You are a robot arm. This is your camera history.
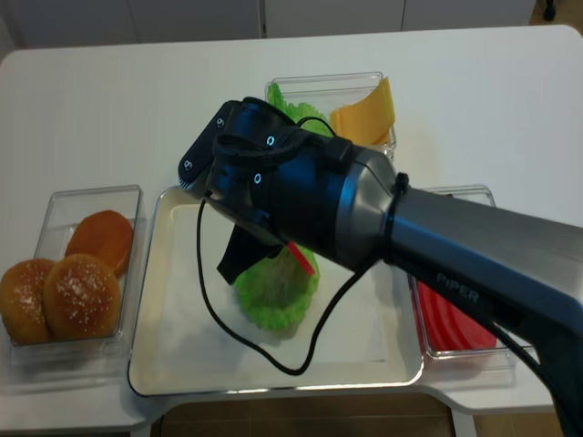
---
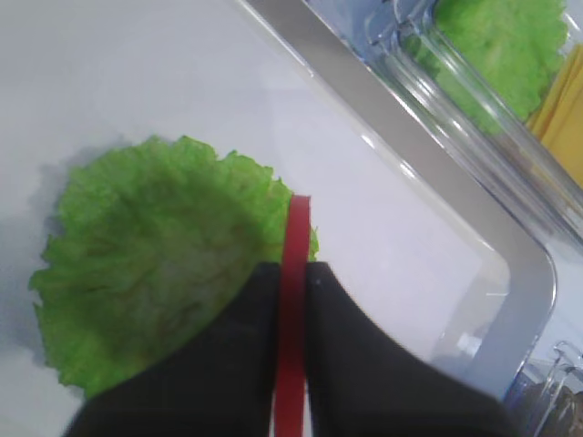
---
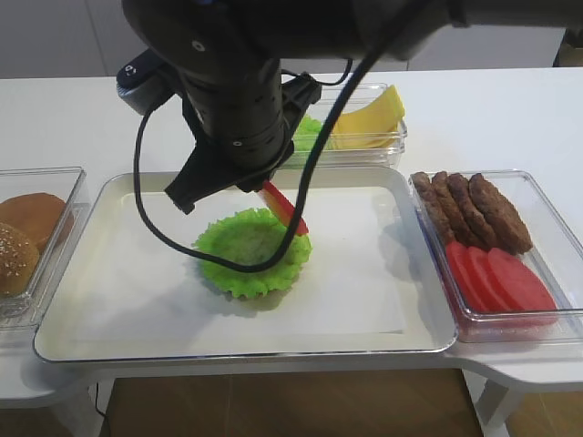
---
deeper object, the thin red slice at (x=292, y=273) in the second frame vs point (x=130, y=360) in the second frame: point (x=130, y=360) in the second frame
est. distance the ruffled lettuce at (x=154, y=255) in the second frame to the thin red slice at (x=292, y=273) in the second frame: 8.5 cm
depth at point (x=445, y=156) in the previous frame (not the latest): 24.0 cm
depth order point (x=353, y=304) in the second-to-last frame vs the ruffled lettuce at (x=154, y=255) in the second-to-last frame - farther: the ruffled lettuce at (x=154, y=255) in the second-to-last frame
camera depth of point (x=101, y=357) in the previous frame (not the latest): 17.3 cm
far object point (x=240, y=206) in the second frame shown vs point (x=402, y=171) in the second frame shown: point (x=402, y=171) in the second frame shown
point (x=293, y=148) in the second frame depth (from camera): 22.9 cm
